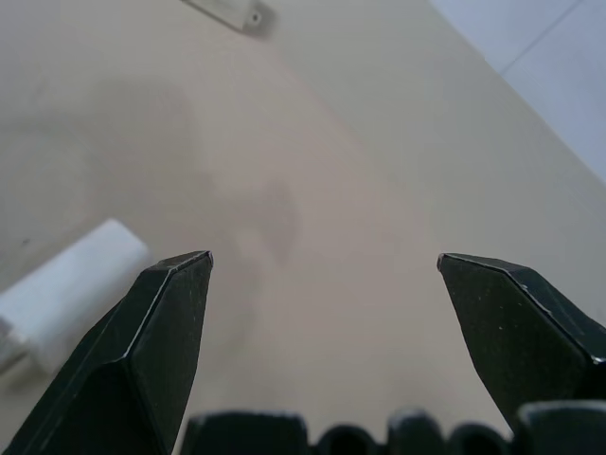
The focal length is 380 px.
How far is point (33, 247) from where the picture was taken?
(a) 6.0 inches
(b) 12.3 inches

(a)

Can you tell me which is farther away, point (277, 246) or point (57, 329)?
(a) point (57, 329)
(b) point (277, 246)

(b)

How do point (56, 276) and point (187, 294) compare, which is closer to the camera?
(a) point (187, 294)
(b) point (56, 276)

(a)

i need the depth for point (551, 313)
(a) 2.5 inches
(b) 0.6 inches
(c) 5.2 inches
(d) 1.2 inches

(a)

Length of the straight line joining point (187, 294) and point (33, 247)?
(a) 9.2 inches
(b) 4.3 inches
(c) 19.9 inches
(d) 2.0 inches

(b)

Depth estimate for point (520, 280), please.
(a) 4.3 inches
(b) 2.8 inches

(b)

How far from point (277, 246) is point (520, 280)?
(a) 19.5 inches
(b) 10.4 inches
(c) 3.0 inches
(d) 5.6 inches

(d)

